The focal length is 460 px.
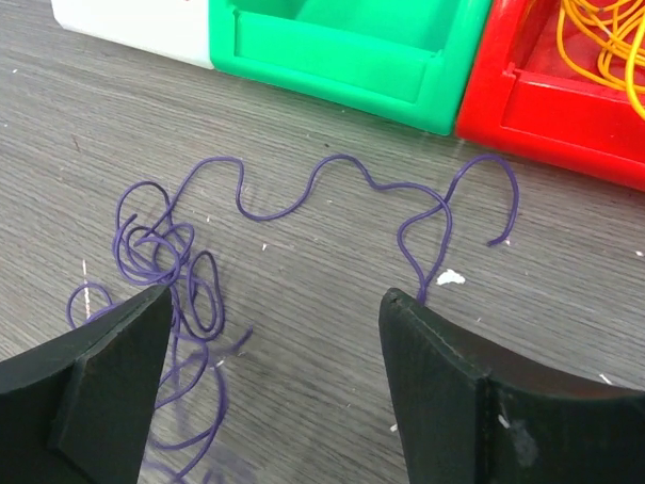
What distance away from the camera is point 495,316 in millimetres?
185

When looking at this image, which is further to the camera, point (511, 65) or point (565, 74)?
point (565, 74)

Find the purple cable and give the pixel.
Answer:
(175, 253)

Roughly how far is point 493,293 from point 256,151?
13.0 cm

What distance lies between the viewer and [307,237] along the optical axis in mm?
213

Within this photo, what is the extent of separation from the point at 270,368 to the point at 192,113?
147 mm

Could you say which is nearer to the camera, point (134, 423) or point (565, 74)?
point (134, 423)

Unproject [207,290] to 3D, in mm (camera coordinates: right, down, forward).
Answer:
(-55, 23, 214)

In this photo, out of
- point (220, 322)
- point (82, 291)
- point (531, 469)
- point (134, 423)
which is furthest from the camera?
point (82, 291)

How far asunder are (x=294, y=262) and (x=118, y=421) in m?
0.119

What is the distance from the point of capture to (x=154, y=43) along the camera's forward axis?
23.4 centimetres

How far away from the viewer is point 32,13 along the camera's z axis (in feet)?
1.050

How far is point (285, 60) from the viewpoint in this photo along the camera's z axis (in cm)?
20.3

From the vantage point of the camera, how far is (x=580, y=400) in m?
0.054

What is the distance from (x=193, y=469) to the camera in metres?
0.188

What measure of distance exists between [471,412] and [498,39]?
0.131 meters

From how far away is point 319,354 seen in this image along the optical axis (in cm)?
19.4

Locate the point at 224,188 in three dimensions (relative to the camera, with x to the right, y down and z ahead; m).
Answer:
(-0.050, -0.027, 0.232)
